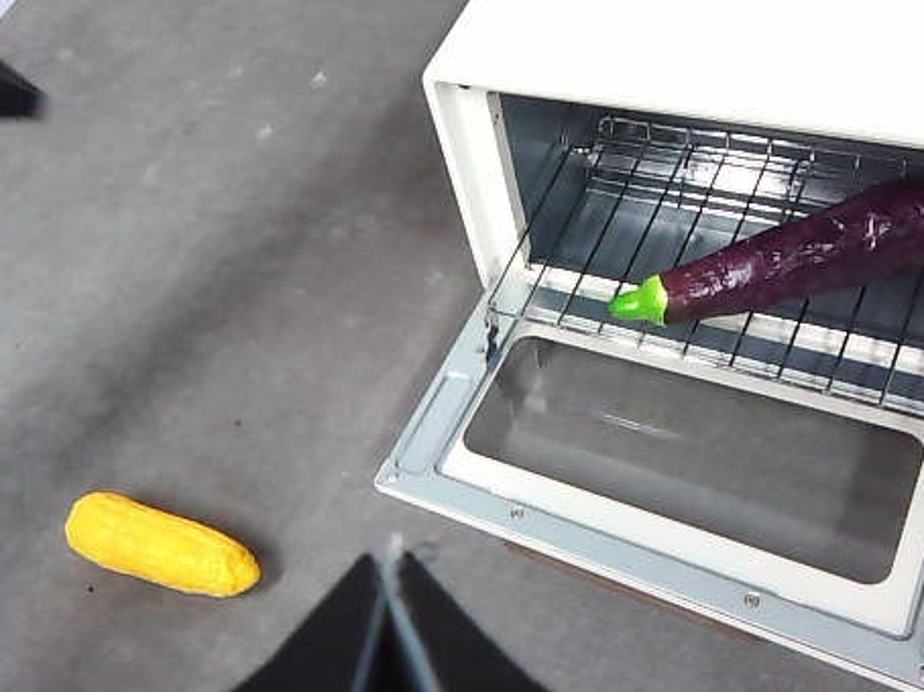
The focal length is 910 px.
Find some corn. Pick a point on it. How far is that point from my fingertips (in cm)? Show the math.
Where the fingertips would meet: at (389, 575), depth ≈ 13.4 cm
Corn: at (123, 534), depth ≈ 54.7 cm
Forward = object depth − fingertip depth = 54.7 − 13.4 = 41.3 cm
Right of the fingertips ≈ -15.9 cm
Down from the fingertips ≈ 5.5 cm
Straight-line distance = √(forward² + right² + down²) = √(41.3² + (-15.9)² + 5.5²) = 44.6 cm
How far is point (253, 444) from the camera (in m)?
0.608
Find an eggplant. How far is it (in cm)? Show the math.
Pixel: (874, 237)
Edge pixels: (779, 227), (803, 298)
Size in pixels = √((803 − 779)² + (298 − 227)²) = 75 px
Actual size ≈ 3.7 cm
Distance from the camera = focal length × actual size / size in pixels = 910 × 3.7 / 75 = 44.9 cm
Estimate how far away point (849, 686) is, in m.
0.444
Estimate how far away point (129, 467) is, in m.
0.623
